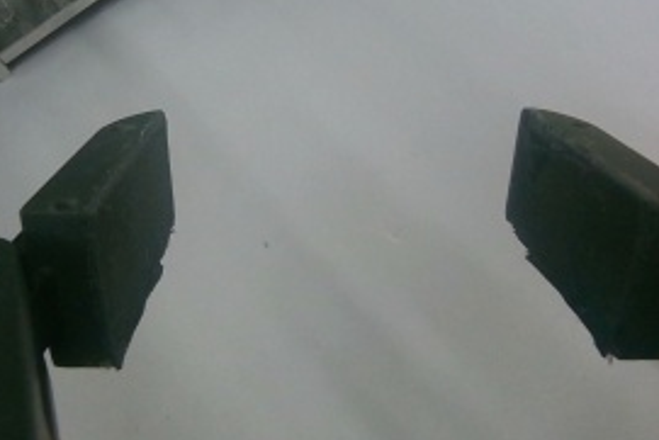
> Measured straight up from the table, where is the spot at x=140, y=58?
Roughly 0.0 centimetres.
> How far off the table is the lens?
Roughly 17.9 centimetres.
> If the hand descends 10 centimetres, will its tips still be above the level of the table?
No.
